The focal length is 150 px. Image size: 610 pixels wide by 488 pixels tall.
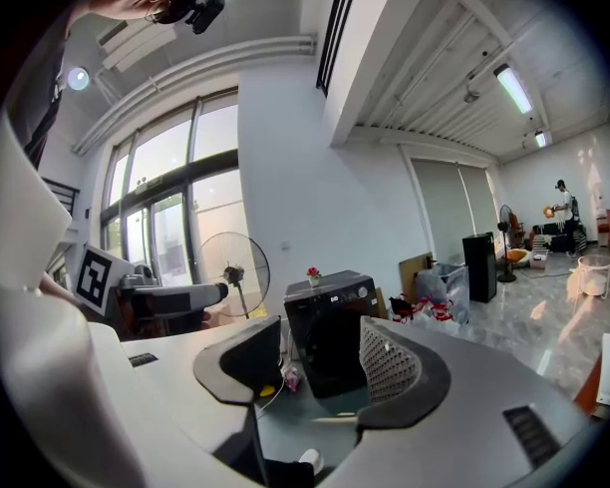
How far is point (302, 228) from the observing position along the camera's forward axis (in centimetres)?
168.0

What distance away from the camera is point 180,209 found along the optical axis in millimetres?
1891

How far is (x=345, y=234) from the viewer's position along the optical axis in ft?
5.62

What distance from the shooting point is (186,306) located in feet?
0.44

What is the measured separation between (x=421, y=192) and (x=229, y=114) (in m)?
3.35

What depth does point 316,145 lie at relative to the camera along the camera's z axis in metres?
1.75

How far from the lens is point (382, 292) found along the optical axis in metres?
1.72

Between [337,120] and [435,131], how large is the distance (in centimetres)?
200.1

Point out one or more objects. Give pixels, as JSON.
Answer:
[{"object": "tall windows", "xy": [165, 221]}]

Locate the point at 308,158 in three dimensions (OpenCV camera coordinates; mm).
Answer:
(33, -1070, 1731)

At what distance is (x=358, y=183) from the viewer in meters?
1.76

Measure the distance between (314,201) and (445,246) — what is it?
2433 mm

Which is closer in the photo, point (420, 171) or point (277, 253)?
point (277, 253)

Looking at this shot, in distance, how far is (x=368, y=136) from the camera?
1694 millimetres

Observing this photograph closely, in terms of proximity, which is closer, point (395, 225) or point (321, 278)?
point (321, 278)

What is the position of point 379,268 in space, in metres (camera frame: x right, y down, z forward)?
(0.919, 0.312, 1.726)

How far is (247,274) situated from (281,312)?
0.57 m

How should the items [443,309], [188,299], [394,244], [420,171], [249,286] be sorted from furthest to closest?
[420,171], [394,244], [249,286], [443,309], [188,299]
